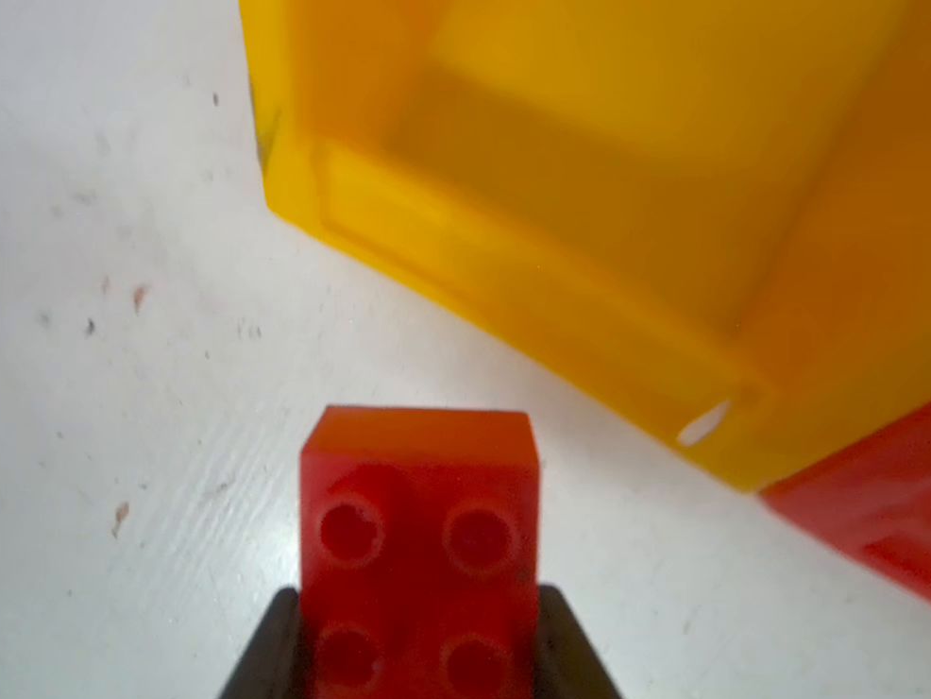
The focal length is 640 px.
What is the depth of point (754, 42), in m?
0.15
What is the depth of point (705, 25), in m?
0.15
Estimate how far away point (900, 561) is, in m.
0.12
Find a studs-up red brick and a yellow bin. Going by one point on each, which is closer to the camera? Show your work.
Studs-up red brick: at (416, 483), depth ≈ 7.9 cm
Yellow bin: at (744, 10), depth ≈ 15.2 cm
Compare the depths: 7.9 < 15.2
Closer: studs-up red brick
